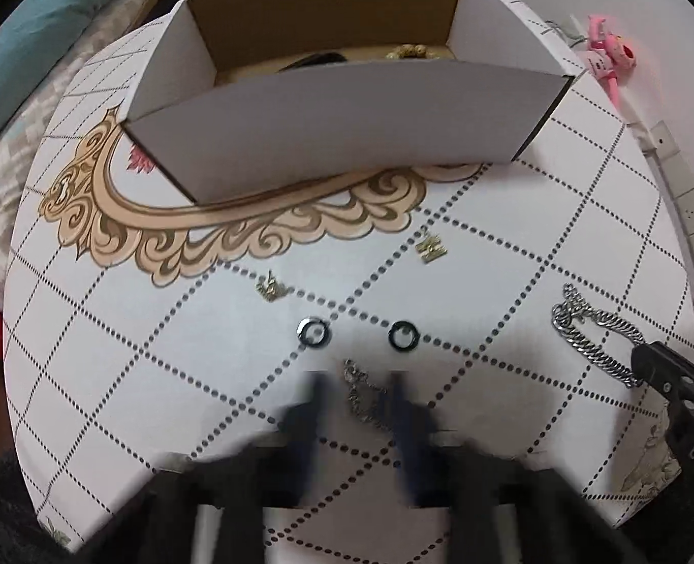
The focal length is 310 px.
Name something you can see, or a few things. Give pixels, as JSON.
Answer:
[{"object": "thin chain", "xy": [360, 395]}]

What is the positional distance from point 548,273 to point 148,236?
21.1cm

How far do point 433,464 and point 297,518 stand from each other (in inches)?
3.30

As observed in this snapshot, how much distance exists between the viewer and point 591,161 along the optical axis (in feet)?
0.492

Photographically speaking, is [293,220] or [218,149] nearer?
[218,149]

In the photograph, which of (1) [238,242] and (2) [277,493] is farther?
(1) [238,242]

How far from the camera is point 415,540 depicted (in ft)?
0.347

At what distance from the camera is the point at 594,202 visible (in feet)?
0.468

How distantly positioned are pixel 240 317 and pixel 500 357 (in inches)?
4.65

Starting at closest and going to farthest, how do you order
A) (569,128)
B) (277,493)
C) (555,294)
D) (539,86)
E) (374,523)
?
(277,493) → (539,86) → (374,523) → (555,294) → (569,128)

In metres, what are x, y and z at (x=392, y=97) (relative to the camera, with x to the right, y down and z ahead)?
(0.016, -0.068, 0.099)

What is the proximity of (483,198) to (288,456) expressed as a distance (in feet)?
0.463

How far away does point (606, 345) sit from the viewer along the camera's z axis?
0.404ft

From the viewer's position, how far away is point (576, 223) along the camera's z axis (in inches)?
5.49

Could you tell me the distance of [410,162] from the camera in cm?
14.4

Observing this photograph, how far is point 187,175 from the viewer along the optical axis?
0.395ft

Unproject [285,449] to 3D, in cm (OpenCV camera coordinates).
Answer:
(-1.6, 4.4, 7.3)

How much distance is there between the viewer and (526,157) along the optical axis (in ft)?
0.491
